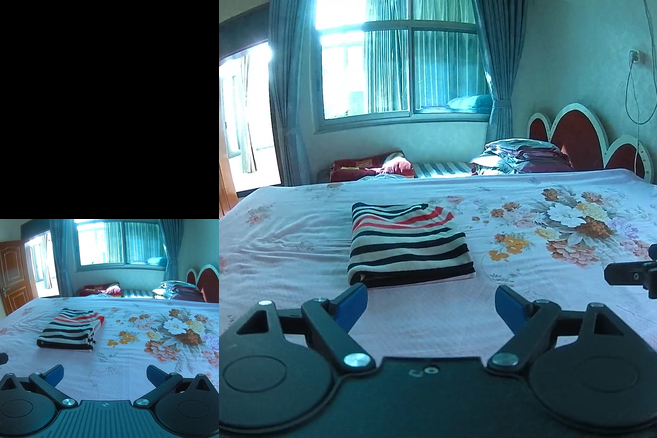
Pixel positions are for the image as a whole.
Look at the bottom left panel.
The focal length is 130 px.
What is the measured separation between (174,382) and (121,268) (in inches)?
89.34

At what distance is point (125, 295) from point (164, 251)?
3.930 feet

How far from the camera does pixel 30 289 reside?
7.693ft

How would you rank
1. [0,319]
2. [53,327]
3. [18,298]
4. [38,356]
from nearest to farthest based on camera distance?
[38,356], [53,327], [0,319], [18,298]

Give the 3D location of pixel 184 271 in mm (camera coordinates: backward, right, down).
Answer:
(-1816, 1352, -1052)

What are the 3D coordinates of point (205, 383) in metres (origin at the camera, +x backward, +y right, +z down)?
(-0.062, 0.068, 0.037)

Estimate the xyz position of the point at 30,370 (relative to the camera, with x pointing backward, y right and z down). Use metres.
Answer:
(-0.342, -0.263, 0.136)

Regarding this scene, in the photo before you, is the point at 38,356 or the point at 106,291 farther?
the point at 106,291

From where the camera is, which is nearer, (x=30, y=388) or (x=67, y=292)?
(x=30, y=388)

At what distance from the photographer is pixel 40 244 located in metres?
3.19

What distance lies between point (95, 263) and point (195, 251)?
1831mm

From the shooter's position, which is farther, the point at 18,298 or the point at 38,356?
the point at 18,298

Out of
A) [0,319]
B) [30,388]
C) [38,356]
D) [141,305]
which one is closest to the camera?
[30,388]

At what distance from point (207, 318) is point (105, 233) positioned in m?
2.19

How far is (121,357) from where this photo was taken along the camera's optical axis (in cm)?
39.4

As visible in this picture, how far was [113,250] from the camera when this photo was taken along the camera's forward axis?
2.00 m

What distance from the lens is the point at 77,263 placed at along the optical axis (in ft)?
6.90

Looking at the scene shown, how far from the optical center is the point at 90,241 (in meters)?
1.94

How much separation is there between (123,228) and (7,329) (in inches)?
89.46

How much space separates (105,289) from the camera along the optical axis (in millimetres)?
1923

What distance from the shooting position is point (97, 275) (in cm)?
214.3

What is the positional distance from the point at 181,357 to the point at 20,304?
281.5cm

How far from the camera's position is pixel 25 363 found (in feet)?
1.21
